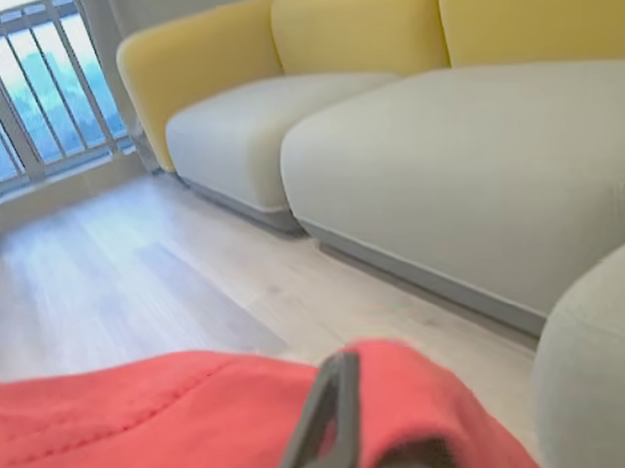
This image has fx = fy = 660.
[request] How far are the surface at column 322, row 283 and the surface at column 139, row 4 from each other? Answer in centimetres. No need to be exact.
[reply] Roughly 241 centimetres
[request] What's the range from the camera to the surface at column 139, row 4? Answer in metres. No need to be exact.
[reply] Roughly 3.50 metres
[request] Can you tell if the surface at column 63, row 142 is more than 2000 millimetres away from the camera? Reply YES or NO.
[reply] YES
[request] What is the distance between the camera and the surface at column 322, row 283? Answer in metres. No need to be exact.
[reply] Roughly 1.66 metres
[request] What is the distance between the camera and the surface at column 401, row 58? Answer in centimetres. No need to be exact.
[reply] Roughly 211 centimetres
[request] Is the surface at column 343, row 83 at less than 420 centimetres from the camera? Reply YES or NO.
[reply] YES
